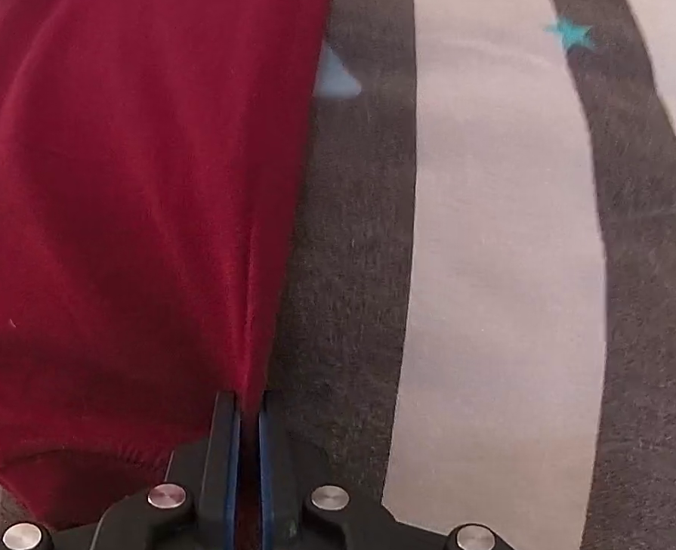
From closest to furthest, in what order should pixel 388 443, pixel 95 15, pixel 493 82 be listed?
1. pixel 388 443
2. pixel 493 82
3. pixel 95 15

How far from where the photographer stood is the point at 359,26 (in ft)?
0.556

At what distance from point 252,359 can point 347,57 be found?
0.117 metres

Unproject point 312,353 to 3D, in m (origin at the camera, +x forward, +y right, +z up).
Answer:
(0.129, -0.007, -0.022)

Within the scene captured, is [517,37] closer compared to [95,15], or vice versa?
[517,37]

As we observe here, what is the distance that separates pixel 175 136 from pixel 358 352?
0.314 ft

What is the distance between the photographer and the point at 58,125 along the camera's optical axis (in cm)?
16.9

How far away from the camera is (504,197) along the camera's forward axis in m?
0.134

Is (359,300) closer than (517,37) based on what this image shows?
Yes

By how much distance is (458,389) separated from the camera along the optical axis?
0.119m

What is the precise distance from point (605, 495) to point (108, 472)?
0.142m

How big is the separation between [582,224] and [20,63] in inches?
10.80

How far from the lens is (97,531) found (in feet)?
0.203

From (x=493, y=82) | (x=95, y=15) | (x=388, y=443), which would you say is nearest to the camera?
(x=388, y=443)

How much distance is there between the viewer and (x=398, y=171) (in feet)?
0.470

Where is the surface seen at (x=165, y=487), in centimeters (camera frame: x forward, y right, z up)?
(7.6, -3.0, -3.9)

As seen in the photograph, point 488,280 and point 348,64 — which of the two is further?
point 348,64

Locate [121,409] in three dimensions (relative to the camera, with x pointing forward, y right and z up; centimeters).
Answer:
(12.6, -6.4, -4.1)

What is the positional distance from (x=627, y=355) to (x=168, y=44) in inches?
7.90

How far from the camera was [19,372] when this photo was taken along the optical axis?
135 millimetres

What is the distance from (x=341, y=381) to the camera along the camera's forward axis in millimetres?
125

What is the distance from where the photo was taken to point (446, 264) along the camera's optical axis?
131 mm

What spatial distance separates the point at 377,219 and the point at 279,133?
43 millimetres
